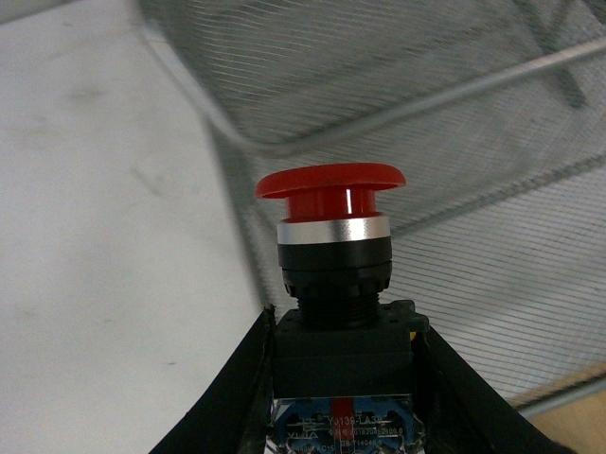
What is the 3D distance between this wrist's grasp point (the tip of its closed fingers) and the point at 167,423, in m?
0.214

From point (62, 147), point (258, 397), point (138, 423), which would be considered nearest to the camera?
point (258, 397)

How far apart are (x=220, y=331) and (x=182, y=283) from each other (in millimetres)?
48

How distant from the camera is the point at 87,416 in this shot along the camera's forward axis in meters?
0.261

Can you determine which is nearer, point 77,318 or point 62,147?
point 77,318

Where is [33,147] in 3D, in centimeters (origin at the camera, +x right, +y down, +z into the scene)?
(-24.0, -7.6, 33.4)

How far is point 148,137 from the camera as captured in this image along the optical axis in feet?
1.072

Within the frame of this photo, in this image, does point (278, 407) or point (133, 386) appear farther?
point (133, 386)

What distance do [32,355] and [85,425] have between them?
6.8cm

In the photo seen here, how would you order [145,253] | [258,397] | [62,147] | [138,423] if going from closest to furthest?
[258,397], [138,423], [145,253], [62,147]

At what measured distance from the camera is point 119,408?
10.26 inches

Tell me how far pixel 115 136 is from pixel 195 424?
1.070 ft

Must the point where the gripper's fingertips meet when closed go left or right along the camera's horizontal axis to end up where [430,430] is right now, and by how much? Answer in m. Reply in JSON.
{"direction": "right", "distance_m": 0.018}

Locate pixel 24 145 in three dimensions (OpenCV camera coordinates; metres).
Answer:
(-0.249, -0.078, 0.335)

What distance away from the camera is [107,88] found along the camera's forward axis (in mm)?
346

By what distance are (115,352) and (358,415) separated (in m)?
0.247

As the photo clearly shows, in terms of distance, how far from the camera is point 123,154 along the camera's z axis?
324 mm

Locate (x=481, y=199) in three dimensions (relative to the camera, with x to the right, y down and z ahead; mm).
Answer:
(129, -24, 272)

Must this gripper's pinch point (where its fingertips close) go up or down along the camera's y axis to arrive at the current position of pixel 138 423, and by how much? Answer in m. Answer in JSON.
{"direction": "down", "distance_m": 0.110}

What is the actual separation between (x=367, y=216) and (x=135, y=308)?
0.813ft

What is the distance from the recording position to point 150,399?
0.261 m

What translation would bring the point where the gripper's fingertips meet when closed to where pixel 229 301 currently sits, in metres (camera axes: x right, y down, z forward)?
(-0.063, 0.029, 0.176)

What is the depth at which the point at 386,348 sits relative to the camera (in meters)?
0.083

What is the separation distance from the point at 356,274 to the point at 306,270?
0.45 inches

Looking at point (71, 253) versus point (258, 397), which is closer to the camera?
point (258, 397)

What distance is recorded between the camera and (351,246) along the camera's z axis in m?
0.085

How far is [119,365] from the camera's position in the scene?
0.270m
